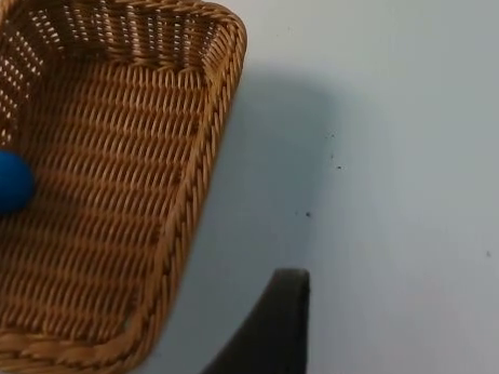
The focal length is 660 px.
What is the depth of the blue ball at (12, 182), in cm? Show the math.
Actual span ≈ 4.0 cm
Opposite edges: (12, 154), (12, 212)
Span in the image = 212 − 154 = 58 px
Distance = focal length × actual span ÷ span in the image = 660 × 4.0 ÷ 58 = 45.5 cm
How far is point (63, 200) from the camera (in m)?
0.476
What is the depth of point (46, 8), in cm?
51.8
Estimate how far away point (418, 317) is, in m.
0.463
